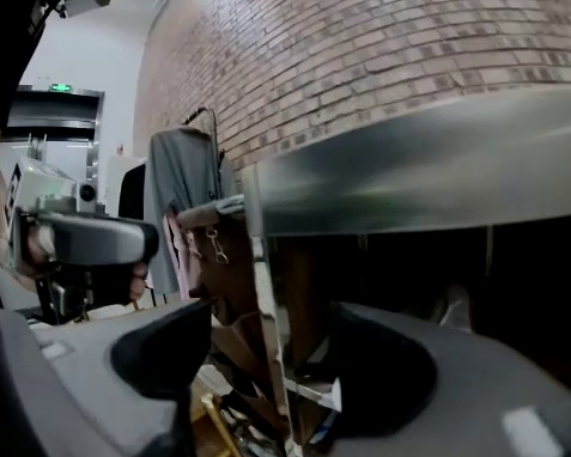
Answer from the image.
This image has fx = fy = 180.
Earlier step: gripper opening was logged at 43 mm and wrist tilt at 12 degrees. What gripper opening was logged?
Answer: The gripper opening was logged at 43 mm.
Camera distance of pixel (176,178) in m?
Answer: Approx. 0.542 m
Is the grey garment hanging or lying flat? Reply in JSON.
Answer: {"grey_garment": "hanging"}
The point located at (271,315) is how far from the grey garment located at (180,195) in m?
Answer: Approx. 0.533 m
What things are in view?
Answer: There is a brick wall, a hanging garment, a brown item with a metal clasp, a wide metal band, a green lit sign and gripper jaws.
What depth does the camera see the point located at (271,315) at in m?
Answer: Approx. 0.206 m
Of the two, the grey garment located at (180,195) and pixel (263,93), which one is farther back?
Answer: Pixel (263,93)
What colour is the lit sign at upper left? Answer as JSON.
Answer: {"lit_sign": "green"}
